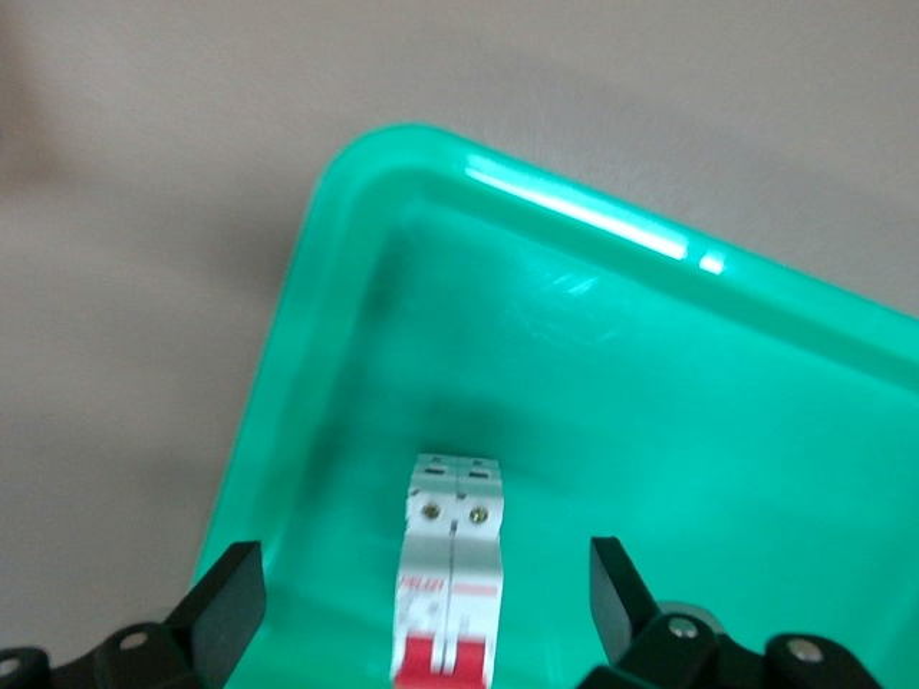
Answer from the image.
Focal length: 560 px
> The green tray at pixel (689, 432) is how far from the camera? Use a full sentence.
From where the picture was taken, the green tray at pixel (689, 432) is about 239 millimeters away.
